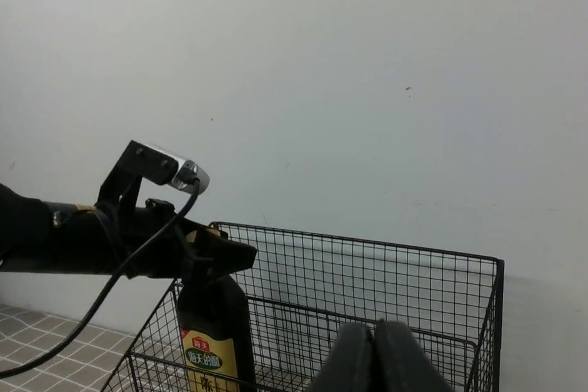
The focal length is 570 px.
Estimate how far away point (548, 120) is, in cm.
54.3
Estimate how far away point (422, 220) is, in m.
0.642
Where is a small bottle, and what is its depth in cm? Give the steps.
Pixel: (214, 301)
Endpoints: (185, 360), (252, 351)
Apparent size = sqrt((252 - 185)**2 + (360 - 351)**2) = 68 px
Actual size ~ 7.2 cm
Distance = focal length * actual size / apparent size = 570 * 7.2 / 68 = 60.4 cm
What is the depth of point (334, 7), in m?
0.602
